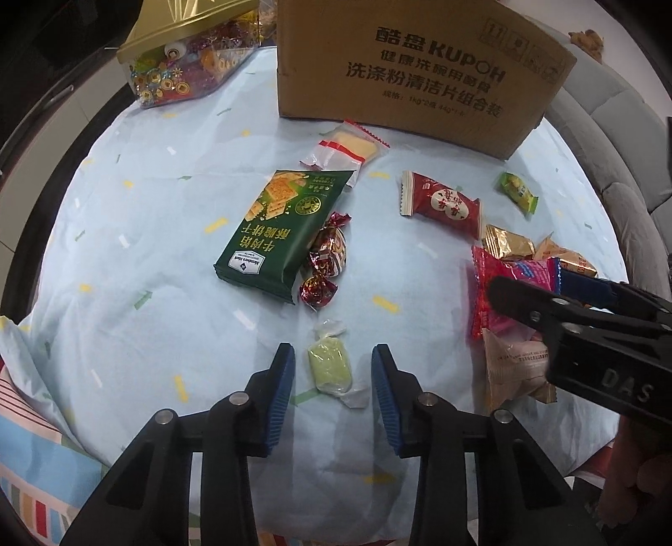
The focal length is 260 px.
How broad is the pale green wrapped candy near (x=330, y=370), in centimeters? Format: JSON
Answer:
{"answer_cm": 1.9}
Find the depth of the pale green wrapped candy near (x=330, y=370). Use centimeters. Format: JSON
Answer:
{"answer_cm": 11.7}
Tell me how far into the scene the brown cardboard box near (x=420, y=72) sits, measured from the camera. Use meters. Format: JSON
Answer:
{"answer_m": 0.133}
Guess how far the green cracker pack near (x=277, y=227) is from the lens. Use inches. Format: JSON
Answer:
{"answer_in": 5.0}
